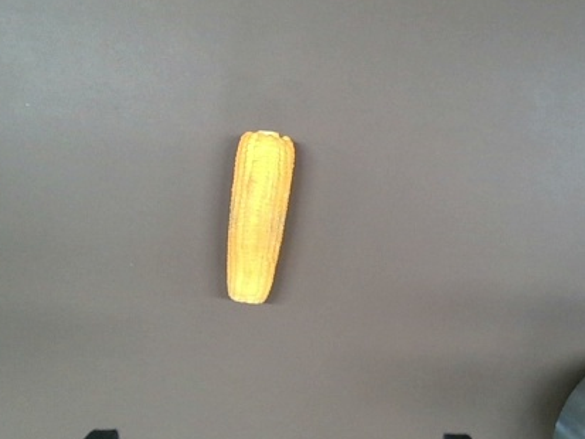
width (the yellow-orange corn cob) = 5 centimeters
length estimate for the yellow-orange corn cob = 15 centimeters
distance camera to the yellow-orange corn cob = 47 centimeters
